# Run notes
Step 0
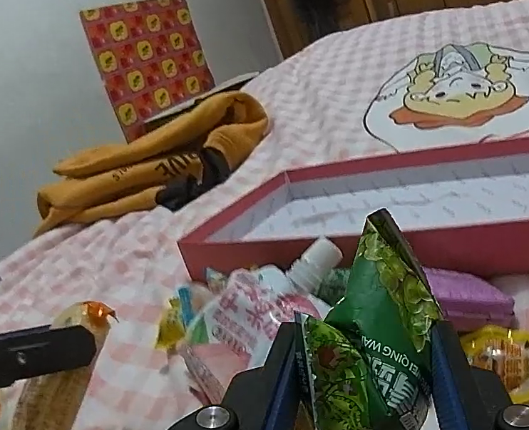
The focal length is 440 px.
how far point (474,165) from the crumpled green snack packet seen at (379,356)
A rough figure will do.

31 centimeters

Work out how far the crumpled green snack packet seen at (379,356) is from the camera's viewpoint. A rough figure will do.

10 centimeters

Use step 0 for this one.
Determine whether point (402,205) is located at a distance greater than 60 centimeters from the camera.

nope

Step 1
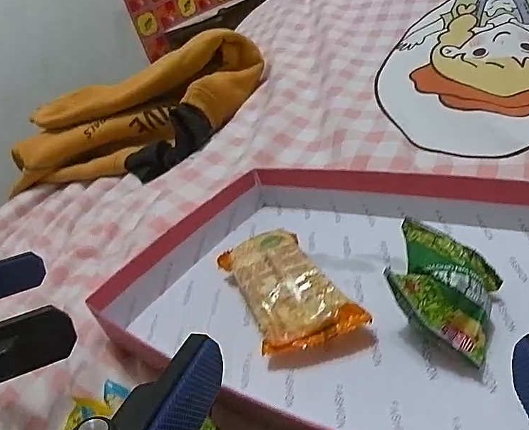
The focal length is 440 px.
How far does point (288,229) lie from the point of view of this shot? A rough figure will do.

31 centimeters

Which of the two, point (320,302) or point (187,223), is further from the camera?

point (187,223)

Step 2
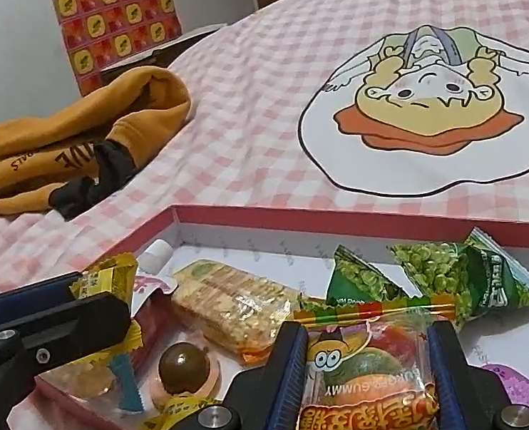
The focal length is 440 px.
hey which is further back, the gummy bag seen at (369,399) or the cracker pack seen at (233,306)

the cracker pack

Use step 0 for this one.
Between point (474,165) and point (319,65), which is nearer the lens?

point (474,165)

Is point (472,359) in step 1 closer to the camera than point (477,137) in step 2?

yep

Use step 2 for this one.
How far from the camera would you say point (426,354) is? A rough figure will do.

11 centimeters

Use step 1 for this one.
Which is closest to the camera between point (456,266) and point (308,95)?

point (456,266)

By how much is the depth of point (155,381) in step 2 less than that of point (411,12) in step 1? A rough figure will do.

31 centimeters

